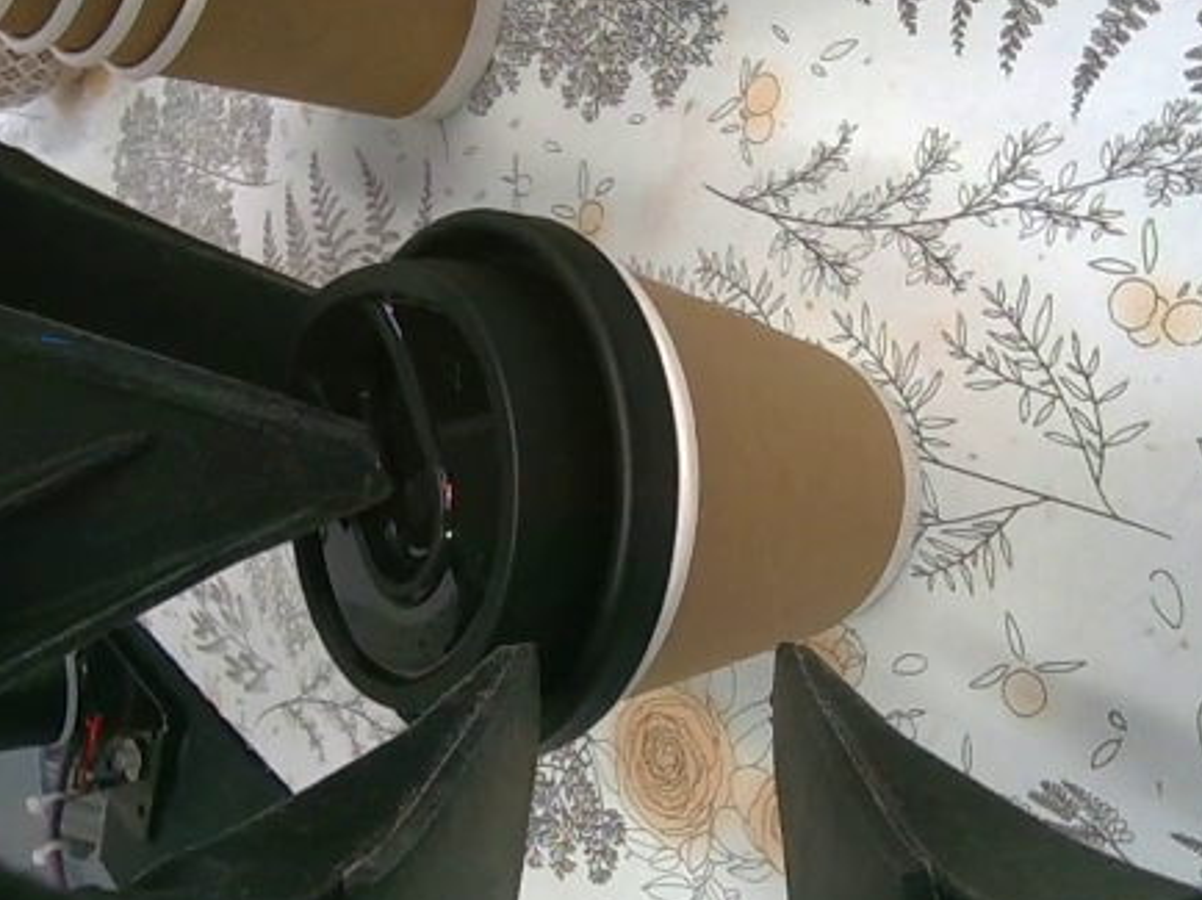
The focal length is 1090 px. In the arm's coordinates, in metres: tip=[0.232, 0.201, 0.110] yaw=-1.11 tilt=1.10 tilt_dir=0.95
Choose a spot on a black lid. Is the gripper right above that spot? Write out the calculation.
Black lid: pixel (510, 386)
Going straight down, the gripper lands at: (983, 635)
Error right in the image ~ -0.013 m
Error up in the image ~ 0.038 m
Image right, in the arm's axes = (cos(yaw), sin(yaw)) = (cos(-1.11), sin(-1.11)) = (0.445, -0.896)
Image up, in the arm's axes = (-sin(yaw), cos(yaw)) = (0.896, 0.445)
Move = error right * image right + error up * image up = -0.013 * (0.445, -0.896) + 0.038 * (0.896, 0.445) = (0.028, 0.029) m
New position = tip + move = (0.232, 0.201) + (0.028, 0.029) = (0.260, 0.230) m
Length of the move = sqrt(0.028**2 + 0.029**2) = 0.040 m
Lined up (within 0.02 m)? 0.040 >= 0.02, so no
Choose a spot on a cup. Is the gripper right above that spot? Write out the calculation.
Cup: pixel (652, 491)
Going straight down, the gripper lands at: (983, 635)
Error right in the image ~ -0.001 m
Error up in the image ~ 0.024 m
Image right, in the arm's axes = (cos(yaw), sin(yaw)) = (cos(-1.11), sin(-1.11)) = (0.445, -0.896)
Image up, in the arm's axes = (-sin(yaw), cos(yaw)) = (0.896, 0.445)
Move = error right * image right + error up * image up = -0.001 * (0.445, -0.896) + 0.024 * (0.896, 0.445) = (0.021, 0.012) m
New position = tip + move = (0.232, 0.201) + (0.021, 0.012) = (0.253, 0.213) m
Length of the move = sqrt(0.021**2 + 0.012**2) = 0.024 m
Lined up (within 0.02 m)? 0.024 >= 0.02, so no
